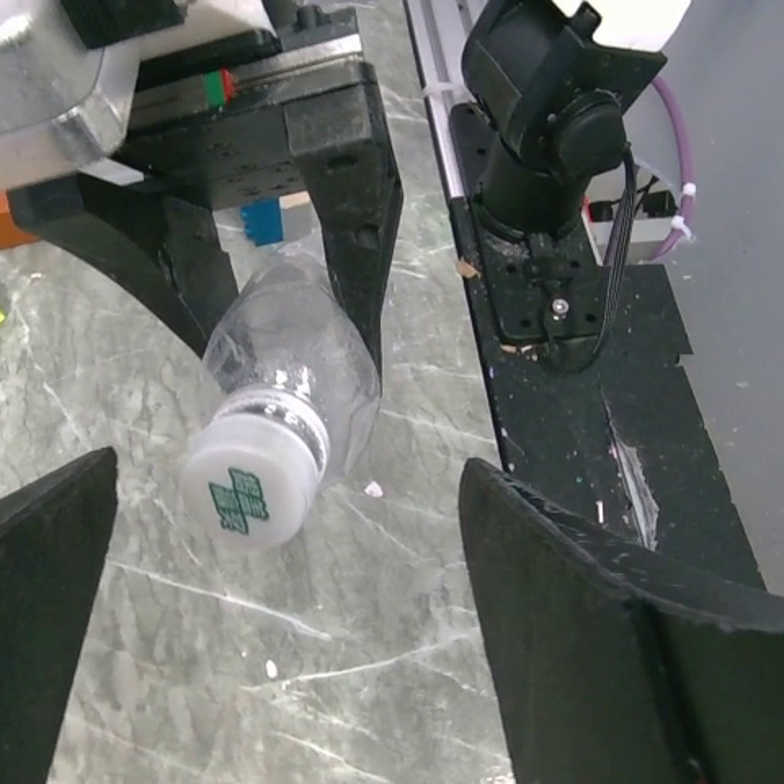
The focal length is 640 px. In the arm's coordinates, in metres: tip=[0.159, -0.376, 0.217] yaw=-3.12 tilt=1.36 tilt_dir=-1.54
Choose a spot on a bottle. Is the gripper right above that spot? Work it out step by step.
Bottle: at (288, 360)
Going straight down, the gripper lands at: (287, 472)
Error right in the picture ≈ -0.001 m
Error up in the picture ≈ 0.033 m
Picture right, in the arm's axes = (cos(yaw), sin(yaw)) = (cos(-3.12), sin(-3.12)) = (-1.000, -0.022)
Picture up, in the arm's axes = (-sin(yaw), cos(yaw)) = (0.022, -1.000)
Move = error right × picture right + error up × picture up = -0.001 × (-1.000, -0.022) + 0.033 × (0.022, -1.000) = (0.002, -0.033) m
Goal = tip + move = (0.159, -0.376) + (0.002, -0.033) = (0.161, -0.409) m
Length of the move = √(0.002² + (-0.033)²) = 0.033 m
Lined up (within 0.02 m)? 0.033 ≥ 0.02, so no
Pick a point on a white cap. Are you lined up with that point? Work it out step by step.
White cap: at (252, 474)
Going straight down, the gripper lands at: (287, 472)
Error right in the picture ≈ -0.006 m
Error up in the picture ≈ -0.005 m
Picture right, in the arm's axes = (cos(yaw), sin(yaw)) = (cos(-3.12), sin(-3.12)) = (-1.000, -0.022)
Picture up, in the arm's axes = (-sin(yaw), cos(yaw)) = (0.022, -1.000)
Move = error right × picture right + error up × picture up = -0.006 × (-1.000, -0.022) + (-0.005) × (0.022, -1.000) = (0.006, 0.005) m
Goal = tip + move = (0.159, -0.376) + (0.006, 0.005) = (0.165, -0.371) m
Length of the move = √(0.006² + 0.005²) = 0.008 m
Lined up (within 0.02 m)? 0.008 < 0.02, so yes
